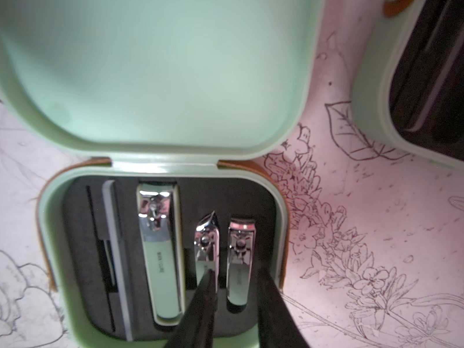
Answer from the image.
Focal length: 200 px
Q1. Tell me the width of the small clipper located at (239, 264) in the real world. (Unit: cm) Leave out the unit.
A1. 1.3

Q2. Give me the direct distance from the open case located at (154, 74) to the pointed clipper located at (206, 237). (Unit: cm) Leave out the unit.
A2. 7.1

